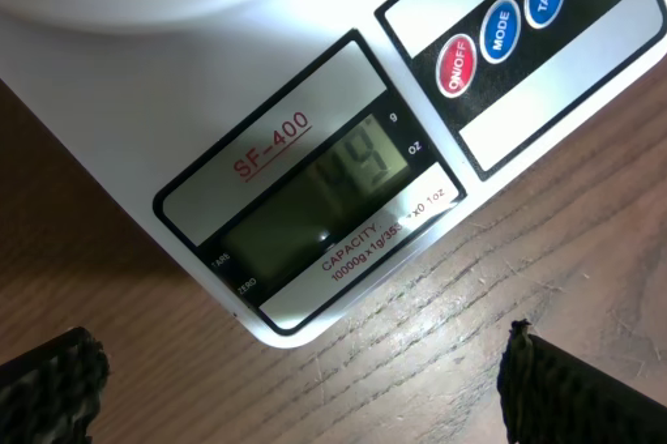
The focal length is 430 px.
Input: Looking at the picture, what's the actual width of the display? Write numbers in words.
Output: Two centimetres
Input: What does the display measure lengthwise? Write numbers in words.
Output: Five centimetres
